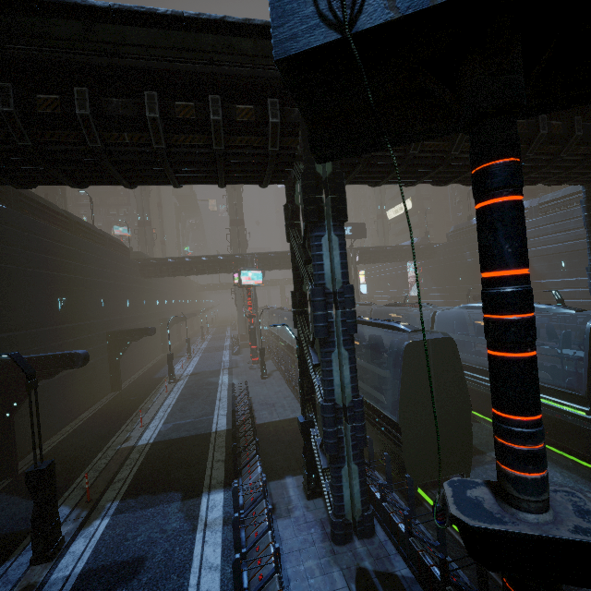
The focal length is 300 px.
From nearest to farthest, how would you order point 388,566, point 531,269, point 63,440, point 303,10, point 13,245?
point 303,10 → point 388,566 → point 13,245 → point 63,440 → point 531,269

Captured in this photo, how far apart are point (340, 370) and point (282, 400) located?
1189 cm

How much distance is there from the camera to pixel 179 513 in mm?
9312

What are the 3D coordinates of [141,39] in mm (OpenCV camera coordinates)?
(-3189, -5315, 6129)

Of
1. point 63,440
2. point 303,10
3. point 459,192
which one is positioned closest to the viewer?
point 303,10

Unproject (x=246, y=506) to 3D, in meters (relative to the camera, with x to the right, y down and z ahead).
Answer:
(-1.48, 6.34, 8.88)

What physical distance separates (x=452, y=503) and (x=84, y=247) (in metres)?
25.9

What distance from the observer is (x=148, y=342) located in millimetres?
35156

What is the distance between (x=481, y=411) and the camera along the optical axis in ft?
51.8

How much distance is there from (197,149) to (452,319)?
17.0m

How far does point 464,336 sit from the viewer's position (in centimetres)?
1577

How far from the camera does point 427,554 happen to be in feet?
21.0

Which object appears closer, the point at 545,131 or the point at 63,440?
the point at 545,131

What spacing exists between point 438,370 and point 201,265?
30.6 m

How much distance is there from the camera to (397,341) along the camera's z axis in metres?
12.8

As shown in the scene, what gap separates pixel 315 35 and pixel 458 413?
37.2 feet

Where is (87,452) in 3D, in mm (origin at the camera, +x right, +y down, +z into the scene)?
(-9860, 7411, 13992)

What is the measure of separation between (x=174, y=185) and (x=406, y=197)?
68.0 meters

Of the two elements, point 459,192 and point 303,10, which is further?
point 459,192

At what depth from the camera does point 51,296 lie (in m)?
17.3

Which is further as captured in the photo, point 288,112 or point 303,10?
point 288,112

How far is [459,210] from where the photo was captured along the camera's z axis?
5184cm

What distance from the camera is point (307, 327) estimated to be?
10.2 m
